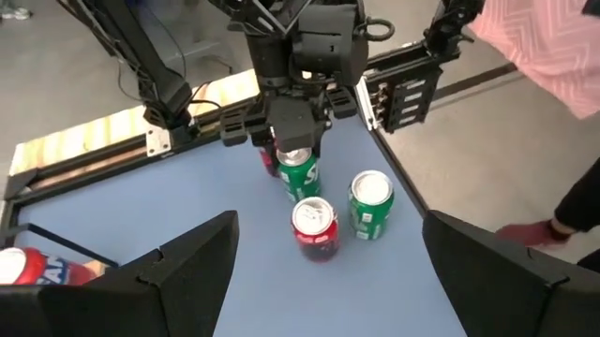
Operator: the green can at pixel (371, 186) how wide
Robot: I'd estimate 5.7 cm.
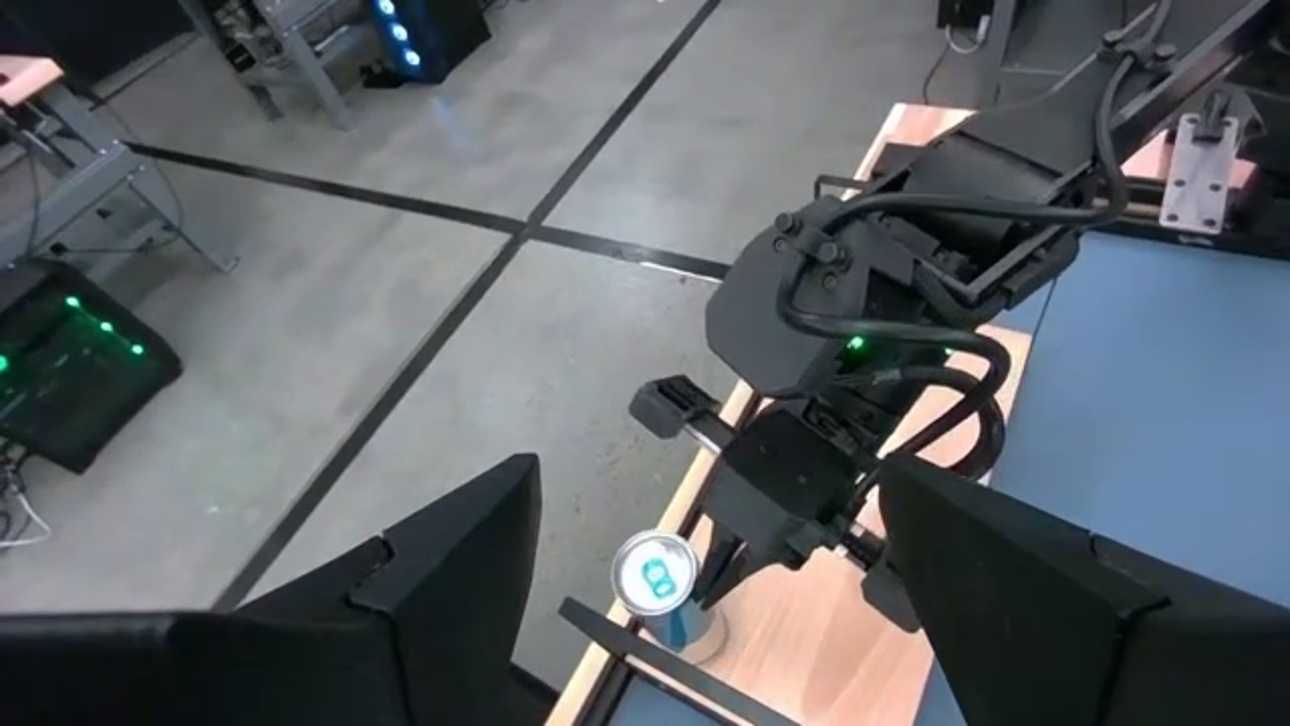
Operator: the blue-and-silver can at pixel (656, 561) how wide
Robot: I'd estimate 4.0 cm.
